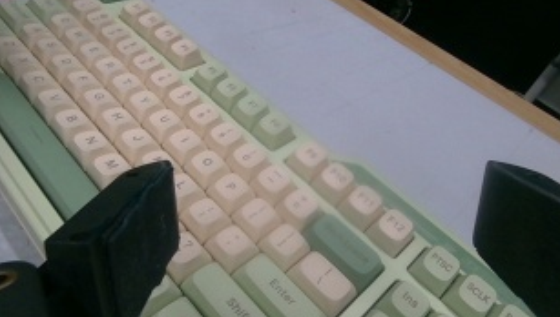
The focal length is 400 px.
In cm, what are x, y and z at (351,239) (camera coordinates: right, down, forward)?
(3.2, 3.7, 17.8)

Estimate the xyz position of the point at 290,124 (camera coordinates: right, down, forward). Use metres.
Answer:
(0.007, -0.019, 0.231)

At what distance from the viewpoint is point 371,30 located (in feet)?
1.454

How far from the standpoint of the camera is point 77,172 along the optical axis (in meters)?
0.183

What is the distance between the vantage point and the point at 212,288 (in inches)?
6.04

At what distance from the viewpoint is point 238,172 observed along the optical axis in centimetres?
20.2

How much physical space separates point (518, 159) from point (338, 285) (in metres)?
0.244

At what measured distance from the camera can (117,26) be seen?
0.865ft

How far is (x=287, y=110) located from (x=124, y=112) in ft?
0.407

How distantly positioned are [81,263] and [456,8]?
75.38 inches

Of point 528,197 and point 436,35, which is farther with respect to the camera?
point 436,35

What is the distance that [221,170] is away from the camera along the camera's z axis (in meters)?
0.198

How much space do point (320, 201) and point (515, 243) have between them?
4.71 inches

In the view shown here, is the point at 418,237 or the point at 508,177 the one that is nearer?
the point at 508,177

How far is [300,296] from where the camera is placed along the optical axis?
6.23 inches

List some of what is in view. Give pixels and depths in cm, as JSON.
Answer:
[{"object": "Enter key", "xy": [278, 294], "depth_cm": 15.7}]

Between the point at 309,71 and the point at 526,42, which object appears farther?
the point at 526,42

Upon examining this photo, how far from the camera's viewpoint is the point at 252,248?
17.1 cm
